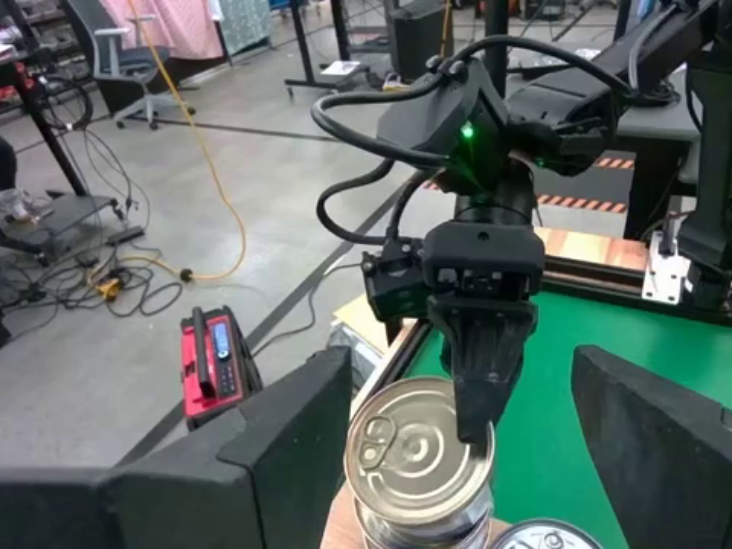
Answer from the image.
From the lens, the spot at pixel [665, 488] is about 0.07 meters away.
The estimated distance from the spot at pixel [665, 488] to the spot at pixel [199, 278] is 2.59 meters.
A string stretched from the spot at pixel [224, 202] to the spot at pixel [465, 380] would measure 3.00 meters.
